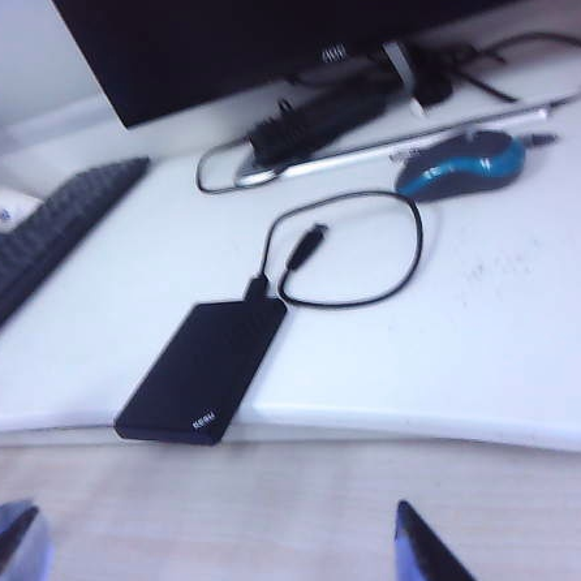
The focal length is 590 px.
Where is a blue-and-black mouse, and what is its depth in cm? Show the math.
Position in the image: (474, 160)
Edge pixels: (398, 176), (525, 152)
Size in the image = √((525 - 398)² + (176 - 152)²) = 129 px
True size ≈ 9.2 cm
Distance = focal length · true size / size in the image = 590 · 9.2 / 129 = 42.1 cm
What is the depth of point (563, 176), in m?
0.416
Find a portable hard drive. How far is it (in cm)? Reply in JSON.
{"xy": [190, 392], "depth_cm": 37.2}
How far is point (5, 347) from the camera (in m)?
0.550
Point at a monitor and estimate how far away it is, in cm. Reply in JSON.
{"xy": [171, 39], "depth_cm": 60.2}
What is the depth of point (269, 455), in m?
0.395
